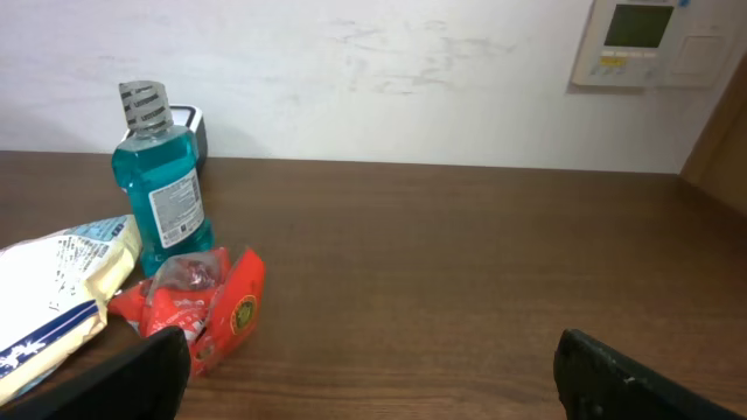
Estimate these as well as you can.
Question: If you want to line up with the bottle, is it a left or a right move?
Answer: left

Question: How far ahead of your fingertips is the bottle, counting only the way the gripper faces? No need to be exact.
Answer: around 216 mm

